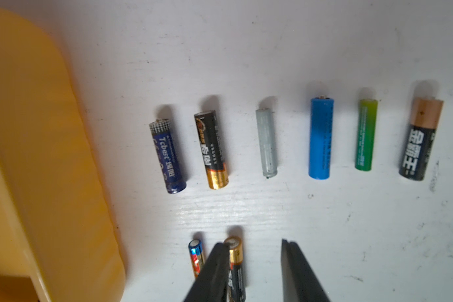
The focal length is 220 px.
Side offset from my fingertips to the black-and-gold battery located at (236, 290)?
1.3 cm to the left.
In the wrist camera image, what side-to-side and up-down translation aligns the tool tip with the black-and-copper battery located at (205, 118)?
3.1 cm to the left, 3.0 cm up.
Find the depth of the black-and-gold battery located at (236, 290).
16.7 cm.
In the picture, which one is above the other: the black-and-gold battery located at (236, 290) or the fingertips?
The fingertips.
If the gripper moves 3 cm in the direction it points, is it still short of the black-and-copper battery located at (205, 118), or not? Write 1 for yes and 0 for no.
1
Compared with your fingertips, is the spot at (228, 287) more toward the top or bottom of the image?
Bottom.
